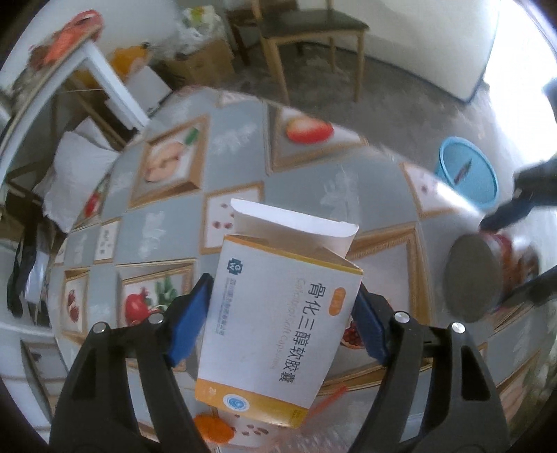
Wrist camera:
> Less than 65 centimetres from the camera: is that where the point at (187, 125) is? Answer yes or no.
yes
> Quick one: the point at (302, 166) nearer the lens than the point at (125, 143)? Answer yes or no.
yes
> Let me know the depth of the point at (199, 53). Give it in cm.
86.7
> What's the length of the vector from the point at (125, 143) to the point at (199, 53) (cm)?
68.8
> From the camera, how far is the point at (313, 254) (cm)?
10.6
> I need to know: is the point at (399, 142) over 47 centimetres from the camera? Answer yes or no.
yes
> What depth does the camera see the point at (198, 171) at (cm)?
23.8
